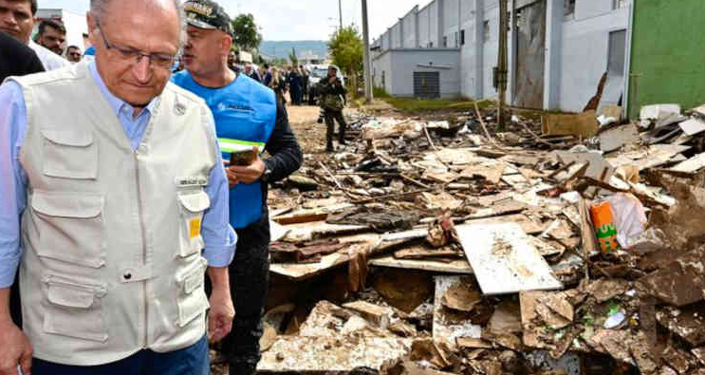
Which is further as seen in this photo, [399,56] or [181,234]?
[399,56]

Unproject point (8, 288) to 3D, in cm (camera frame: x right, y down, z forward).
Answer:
(-118, 34, 178)

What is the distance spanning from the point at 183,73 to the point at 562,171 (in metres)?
7.26

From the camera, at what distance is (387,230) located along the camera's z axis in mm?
5907

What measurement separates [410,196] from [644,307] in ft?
13.7

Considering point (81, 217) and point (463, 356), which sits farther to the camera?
point (463, 356)

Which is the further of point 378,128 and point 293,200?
point 378,128

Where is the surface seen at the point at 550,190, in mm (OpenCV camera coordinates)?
(2683, 39, 7448)

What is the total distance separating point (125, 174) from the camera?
5.88 feet

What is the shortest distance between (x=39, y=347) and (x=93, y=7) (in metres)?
1.18

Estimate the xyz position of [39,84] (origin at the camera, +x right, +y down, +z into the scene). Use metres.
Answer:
(-1.05, -0.34, 1.74)

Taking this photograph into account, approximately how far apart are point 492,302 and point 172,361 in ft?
10.0

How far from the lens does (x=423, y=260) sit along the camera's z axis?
502 centimetres

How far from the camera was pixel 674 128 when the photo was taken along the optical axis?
33.6 ft

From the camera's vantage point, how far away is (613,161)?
9.48 m

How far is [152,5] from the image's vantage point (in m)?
1.75

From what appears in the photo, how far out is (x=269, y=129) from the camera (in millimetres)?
3307

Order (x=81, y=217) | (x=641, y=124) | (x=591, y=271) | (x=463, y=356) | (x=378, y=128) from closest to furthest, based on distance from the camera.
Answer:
(x=81, y=217), (x=463, y=356), (x=591, y=271), (x=641, y=124), (x=378, y=128)

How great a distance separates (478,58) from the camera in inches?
1277

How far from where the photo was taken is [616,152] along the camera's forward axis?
10.5m

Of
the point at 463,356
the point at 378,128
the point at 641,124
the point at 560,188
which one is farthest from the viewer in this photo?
the point at 378,128

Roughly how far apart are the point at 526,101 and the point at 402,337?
2254 cm

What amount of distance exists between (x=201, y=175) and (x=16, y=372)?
93cm
